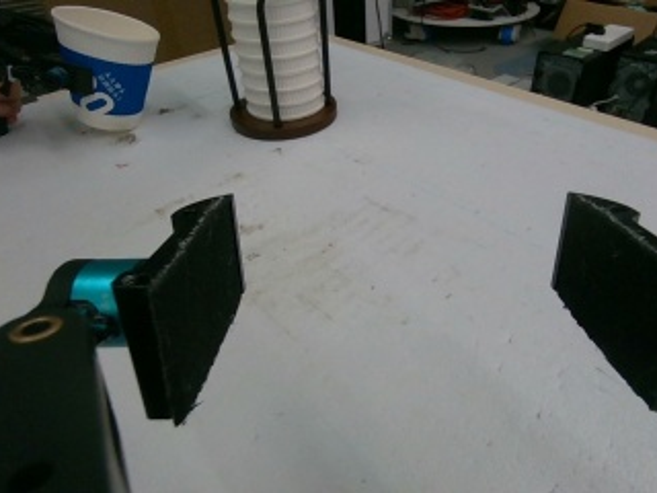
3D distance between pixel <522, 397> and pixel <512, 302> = 6 cm
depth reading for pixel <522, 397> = 20 cm
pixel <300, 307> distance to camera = 26 cm
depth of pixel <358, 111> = 46 cm
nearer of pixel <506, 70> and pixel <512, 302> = pixel <512, 302>
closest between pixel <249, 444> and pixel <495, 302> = pixel <249, 444>
